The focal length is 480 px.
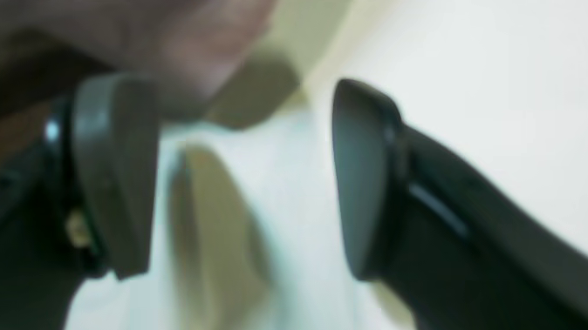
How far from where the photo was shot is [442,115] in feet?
0.434

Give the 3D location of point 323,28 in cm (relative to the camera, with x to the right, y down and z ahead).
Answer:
(0.8, -3.9, 13.6)

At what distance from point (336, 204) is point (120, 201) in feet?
0.205

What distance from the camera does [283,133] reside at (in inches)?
5.23

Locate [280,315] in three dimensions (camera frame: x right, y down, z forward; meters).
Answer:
(-0.004, 0.040, 0.127)

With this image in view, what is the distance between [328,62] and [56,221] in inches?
3.29

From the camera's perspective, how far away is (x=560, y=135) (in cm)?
13.0

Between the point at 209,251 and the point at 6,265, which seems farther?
the point at 209,251

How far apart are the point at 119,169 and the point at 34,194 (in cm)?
1.5

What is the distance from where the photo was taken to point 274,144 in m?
0.133

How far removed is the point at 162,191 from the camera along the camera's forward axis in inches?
5.22

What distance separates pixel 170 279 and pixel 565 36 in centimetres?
12.4

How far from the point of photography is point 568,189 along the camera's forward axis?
12.9 cm

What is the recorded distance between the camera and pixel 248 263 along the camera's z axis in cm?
12.9

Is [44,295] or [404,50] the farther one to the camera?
[404,50]

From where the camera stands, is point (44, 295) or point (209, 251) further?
point (209, 251)

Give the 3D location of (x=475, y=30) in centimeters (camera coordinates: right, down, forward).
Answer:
(4.9, -3.7, 13.4)

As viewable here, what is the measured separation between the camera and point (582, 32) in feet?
0.438

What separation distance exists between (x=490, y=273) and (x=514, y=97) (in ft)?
0.258

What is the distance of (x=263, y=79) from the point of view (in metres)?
0.135

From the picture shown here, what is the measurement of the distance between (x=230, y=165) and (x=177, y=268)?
0.032 meters
